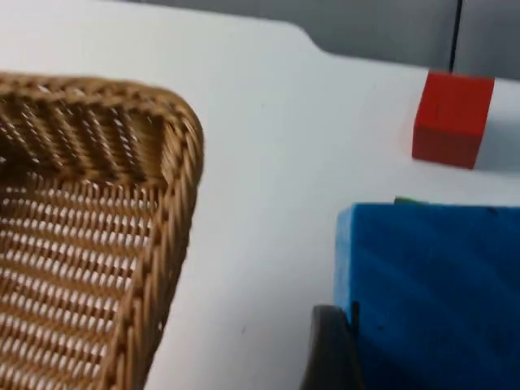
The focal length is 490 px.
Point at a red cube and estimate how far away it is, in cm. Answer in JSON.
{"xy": [453, 107], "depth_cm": 38.2}
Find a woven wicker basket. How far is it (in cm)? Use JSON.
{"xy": [60, 252], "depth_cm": 33.3}
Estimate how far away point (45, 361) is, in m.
0.298
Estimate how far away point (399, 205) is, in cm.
10.9
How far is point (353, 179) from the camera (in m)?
0.433
